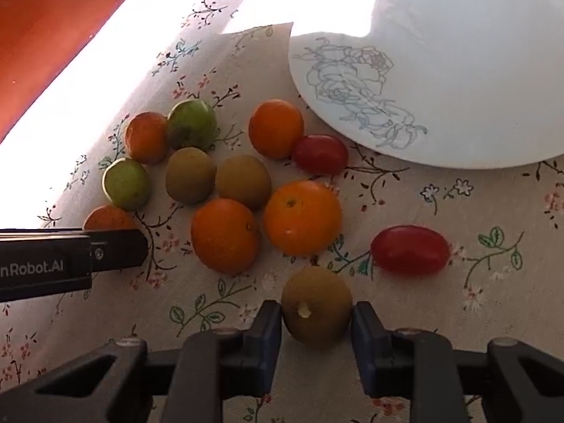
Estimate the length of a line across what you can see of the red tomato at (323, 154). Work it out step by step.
True size ~ 2.8 cm
Edge pixels: (291, 153), (348, 156)
Size in pixels = sqrt((348 - 291)**2 + (156 - 153)**2) = 57 px
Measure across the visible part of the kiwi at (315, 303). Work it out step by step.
True size ~ 2.8 cm
Edge pixels: (307, 347), (323, 267)
Size in pixels = sqrt((323 - 307)**2 + (347 - 267)**2) = 82 px
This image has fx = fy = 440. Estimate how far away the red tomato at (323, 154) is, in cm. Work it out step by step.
Depth = focal length * true size / size in pixels = 440 * 2.8 / 57 = 21.6 cm
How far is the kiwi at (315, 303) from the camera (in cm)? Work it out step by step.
Depth = focal length * true size / size in pixels = 440 * 2.8 / 82 = 15.0 cm
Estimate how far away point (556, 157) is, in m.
0.19
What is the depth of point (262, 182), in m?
0.20
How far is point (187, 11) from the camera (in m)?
0.34
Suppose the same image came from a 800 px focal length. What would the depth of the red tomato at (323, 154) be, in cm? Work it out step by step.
Depth = focal length * true size / size in pixels = 800 * 2.8 / 57 = 39.3 cm
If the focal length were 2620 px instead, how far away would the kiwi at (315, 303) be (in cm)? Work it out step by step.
Depth = focal length * true size / size in pixels = 2620 * 2.8 / 82 = 89.5 cm
